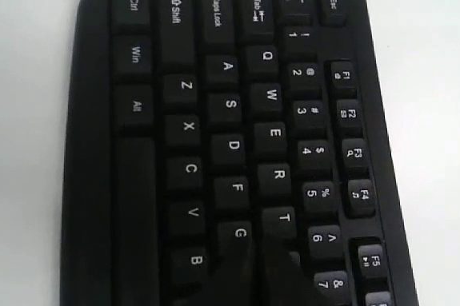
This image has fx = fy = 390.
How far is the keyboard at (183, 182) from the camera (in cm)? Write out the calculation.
Actual span ~ 14.3 cm
Edge pixels: (64, 192), (392, 167)
Apparent span = sqrt((392 - 64)**2 + (192 - 167)**2) = 329 px
Depth = focal length * actual span / apparent span = 390 * 14.3 / 329 = 17.0 cm
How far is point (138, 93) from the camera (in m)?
0.171
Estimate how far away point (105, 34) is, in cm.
17.8
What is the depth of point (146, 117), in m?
0.169
